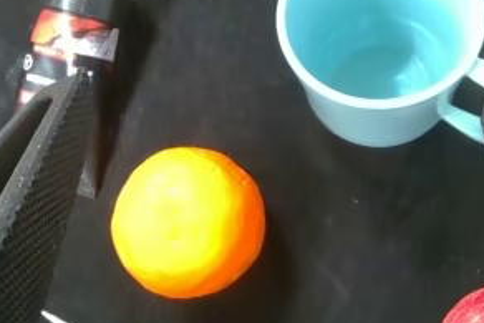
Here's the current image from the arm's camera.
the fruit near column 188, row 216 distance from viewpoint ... 23.4 cm
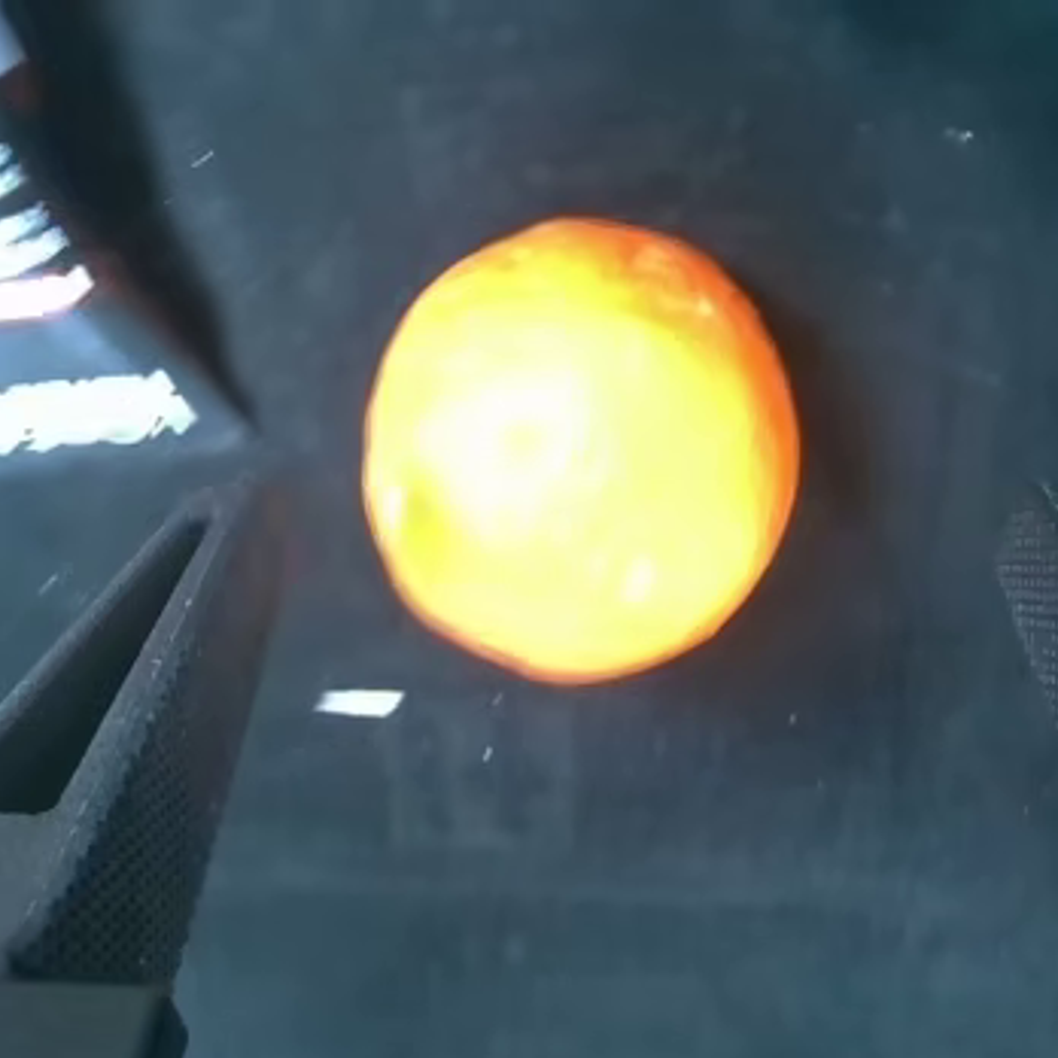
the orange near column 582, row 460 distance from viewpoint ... 13.7 cm
